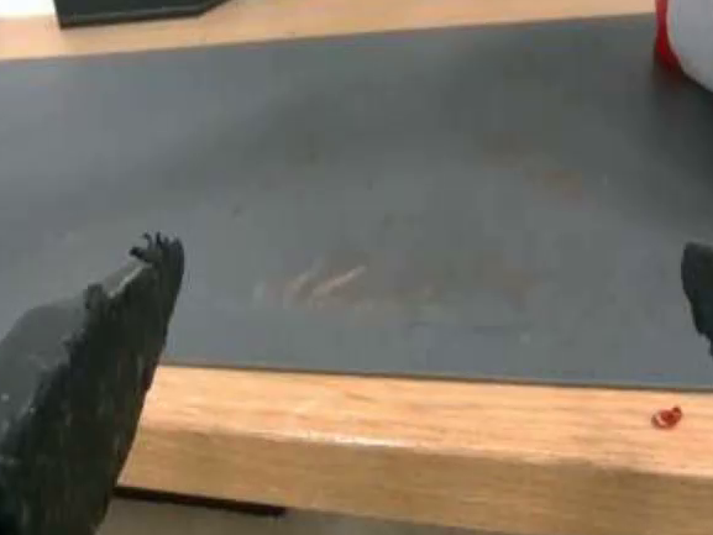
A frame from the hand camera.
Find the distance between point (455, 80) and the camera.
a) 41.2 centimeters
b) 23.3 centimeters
a

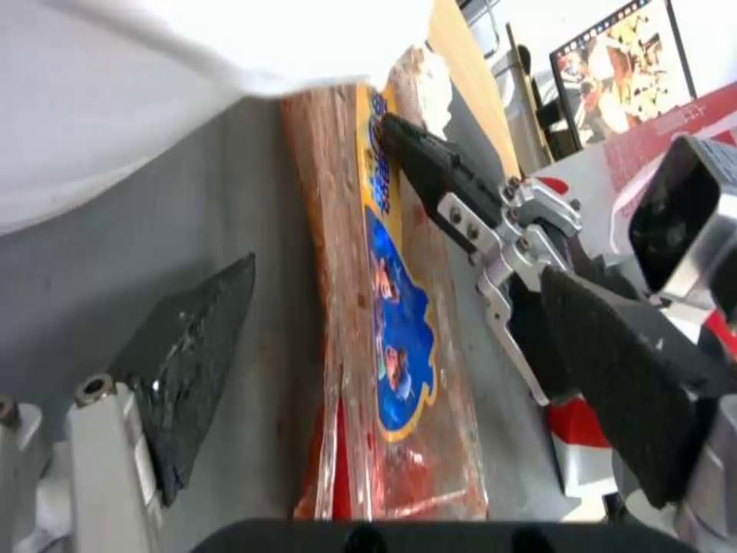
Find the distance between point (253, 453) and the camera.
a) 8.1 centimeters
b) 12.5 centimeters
b

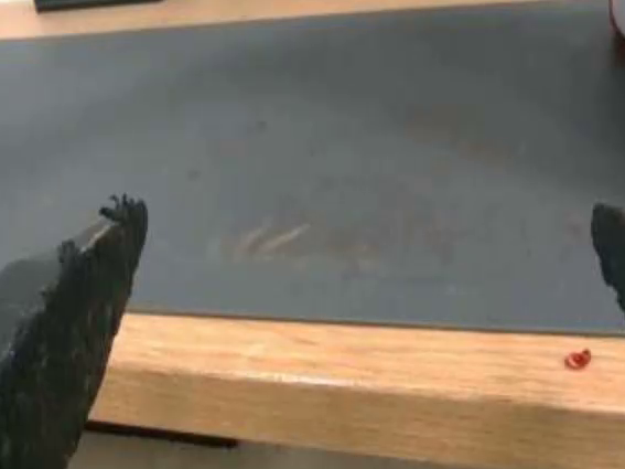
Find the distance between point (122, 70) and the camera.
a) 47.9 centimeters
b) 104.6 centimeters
a

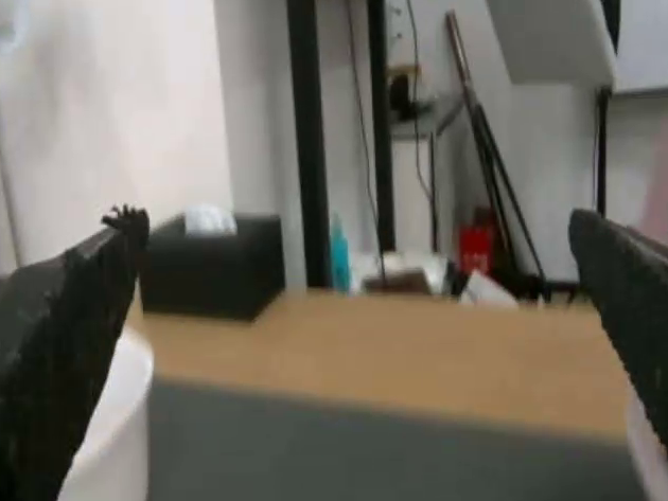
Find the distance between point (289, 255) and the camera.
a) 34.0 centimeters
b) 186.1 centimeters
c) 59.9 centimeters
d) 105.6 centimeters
d

